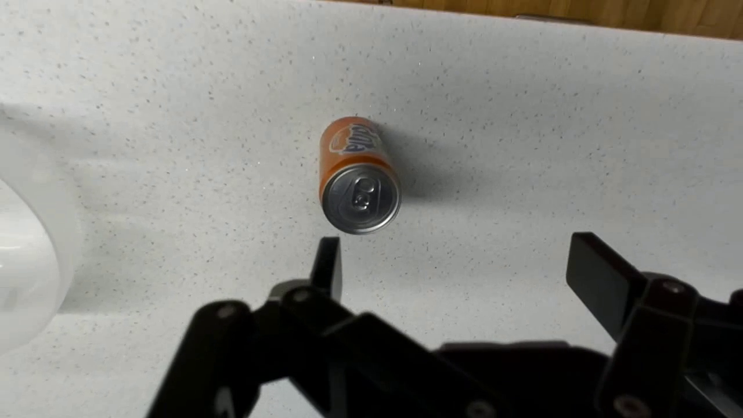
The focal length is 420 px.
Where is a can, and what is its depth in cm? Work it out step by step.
Position in the image: (360, 183)
Opposite edges: (319, 187), (390, 163)
Size in pixels = √((390 - 319)² + (187 - 163)²) = 75 px
Actual size ≈ 5.0 cm
Distance from the camera = focal length × actual size / size in pixels = 420 × 5.0 / 75 = 28.0 cm
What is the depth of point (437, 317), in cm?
48.2
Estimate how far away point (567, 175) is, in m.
0.413
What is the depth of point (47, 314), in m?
0.319
